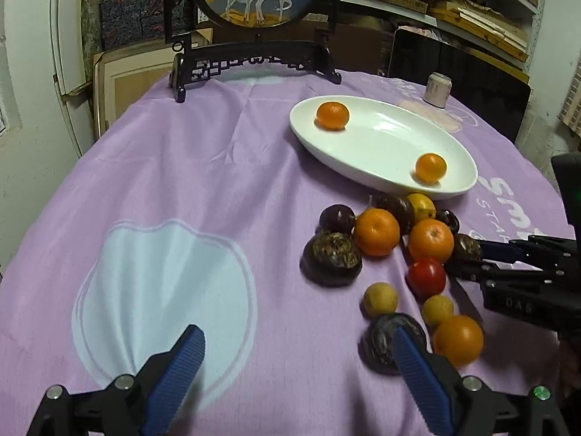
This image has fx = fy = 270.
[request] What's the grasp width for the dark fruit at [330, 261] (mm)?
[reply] Approx. 43 mm
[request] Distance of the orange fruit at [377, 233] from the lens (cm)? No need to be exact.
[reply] Approx. 20 cm
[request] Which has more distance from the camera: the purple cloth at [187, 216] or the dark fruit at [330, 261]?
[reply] The purple cloth
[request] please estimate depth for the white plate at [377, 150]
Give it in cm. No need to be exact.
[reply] Approx. 33 cm
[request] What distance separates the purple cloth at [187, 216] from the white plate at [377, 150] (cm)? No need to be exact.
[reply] Approx. 25 cm
